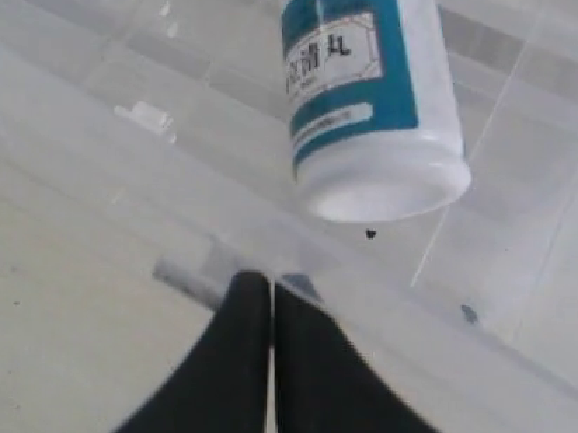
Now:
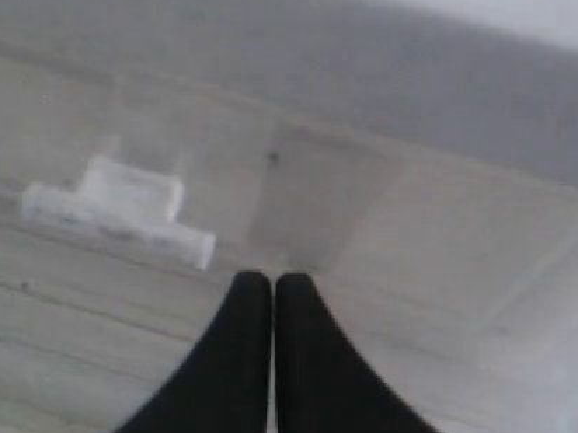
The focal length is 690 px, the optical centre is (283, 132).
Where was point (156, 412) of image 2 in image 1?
on the gripper
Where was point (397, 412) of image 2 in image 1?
on the gripper
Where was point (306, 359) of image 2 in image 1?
on the gripper
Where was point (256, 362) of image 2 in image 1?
on the gripper
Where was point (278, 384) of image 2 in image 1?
on the gripper
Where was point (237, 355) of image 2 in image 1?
on the gripper
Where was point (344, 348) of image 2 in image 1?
on the gripper
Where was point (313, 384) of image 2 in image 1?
on the gripper
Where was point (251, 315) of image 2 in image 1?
on the gripper
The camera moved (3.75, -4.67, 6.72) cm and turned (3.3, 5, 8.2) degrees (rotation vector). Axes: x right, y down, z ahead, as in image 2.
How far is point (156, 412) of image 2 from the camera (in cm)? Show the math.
Match in image 1: it moves with the camera, so can't triangulate
Estimated depth ≈ 7.3 cm
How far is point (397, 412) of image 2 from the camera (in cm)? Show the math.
Match in image 1: it moves with the camera, so can't triangulate
Estimated depth ≈ 7.7 cm
